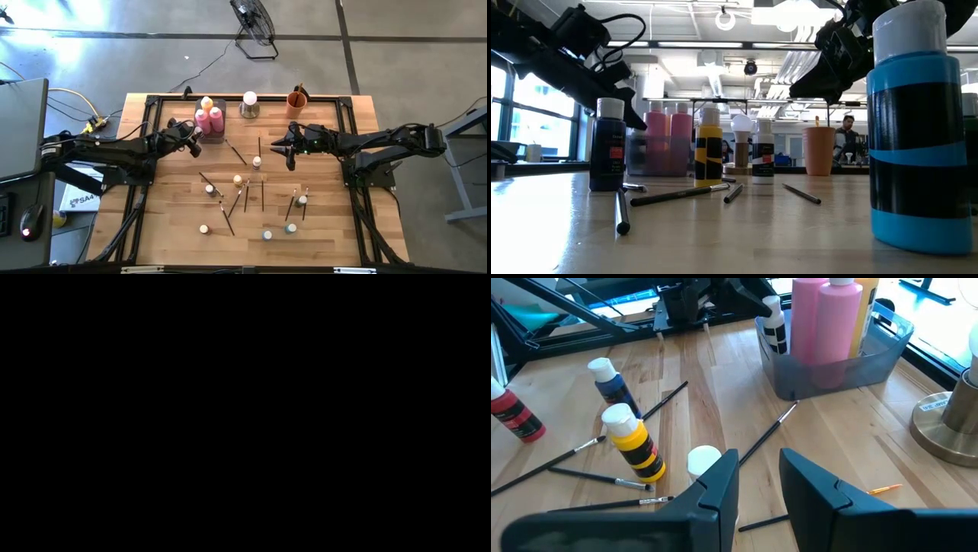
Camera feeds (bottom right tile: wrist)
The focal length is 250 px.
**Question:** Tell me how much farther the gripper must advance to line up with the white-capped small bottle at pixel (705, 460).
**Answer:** 0.061 m

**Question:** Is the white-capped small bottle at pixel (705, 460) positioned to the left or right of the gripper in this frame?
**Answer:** Left

